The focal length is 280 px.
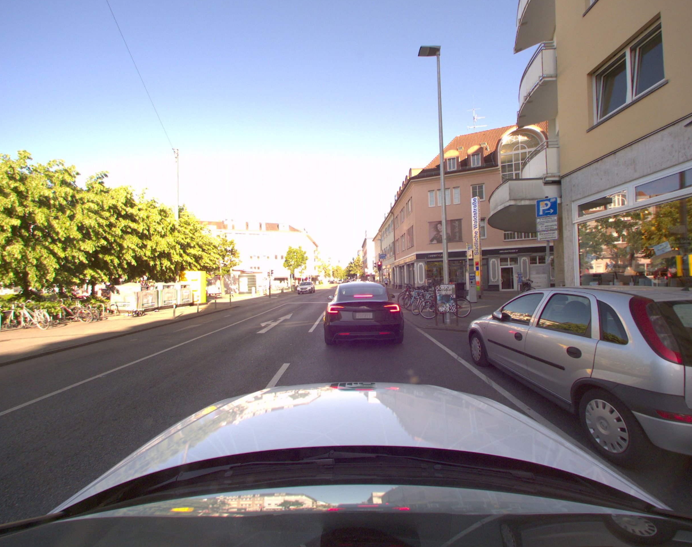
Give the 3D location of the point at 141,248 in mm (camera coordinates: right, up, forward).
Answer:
(-11428, 1391, 15582)

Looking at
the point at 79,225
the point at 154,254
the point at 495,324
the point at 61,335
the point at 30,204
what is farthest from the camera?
the point at 154,254

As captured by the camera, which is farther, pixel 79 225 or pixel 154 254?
pixel 154 254

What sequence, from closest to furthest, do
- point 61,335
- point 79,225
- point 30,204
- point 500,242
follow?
point 61,335 < point 30,204 < point 79,225 < point 500,242

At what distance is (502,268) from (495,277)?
4998mm

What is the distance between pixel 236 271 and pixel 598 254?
4271cm

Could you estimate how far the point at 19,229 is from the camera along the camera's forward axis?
34.8ft

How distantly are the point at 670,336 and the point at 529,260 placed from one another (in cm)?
2519

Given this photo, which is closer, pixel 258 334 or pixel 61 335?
pixel 258 334

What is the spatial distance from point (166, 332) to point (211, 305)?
425 inches

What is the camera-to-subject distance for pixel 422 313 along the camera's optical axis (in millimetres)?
10230

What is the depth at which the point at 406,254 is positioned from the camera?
31810 mm

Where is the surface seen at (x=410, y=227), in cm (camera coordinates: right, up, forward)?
(689, 484, 2961)

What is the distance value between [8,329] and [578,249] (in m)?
19.2

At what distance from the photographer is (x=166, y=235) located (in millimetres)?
17964

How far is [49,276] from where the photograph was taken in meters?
10.9

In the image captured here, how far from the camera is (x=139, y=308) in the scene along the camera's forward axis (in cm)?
1447

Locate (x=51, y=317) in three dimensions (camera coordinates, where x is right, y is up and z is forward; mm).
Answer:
(-10838, -1593, 10251)

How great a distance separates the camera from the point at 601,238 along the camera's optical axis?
26.8ft

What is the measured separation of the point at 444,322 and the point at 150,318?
13.3 metres

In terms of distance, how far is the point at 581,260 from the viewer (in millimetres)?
8020

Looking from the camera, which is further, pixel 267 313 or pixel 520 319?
pixel 267 313

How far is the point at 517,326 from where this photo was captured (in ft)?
11.6
